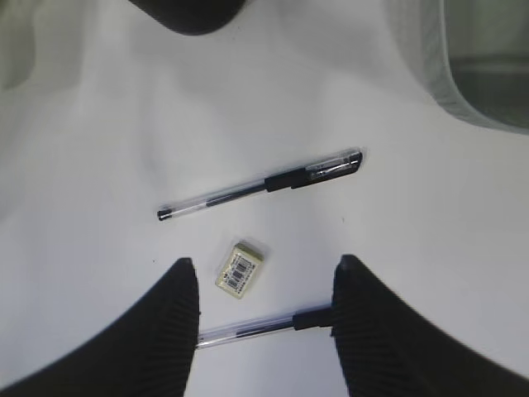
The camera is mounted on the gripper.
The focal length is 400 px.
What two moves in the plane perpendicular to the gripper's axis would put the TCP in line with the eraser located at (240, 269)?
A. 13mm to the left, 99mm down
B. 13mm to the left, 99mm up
A
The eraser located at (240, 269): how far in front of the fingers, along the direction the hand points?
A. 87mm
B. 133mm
B
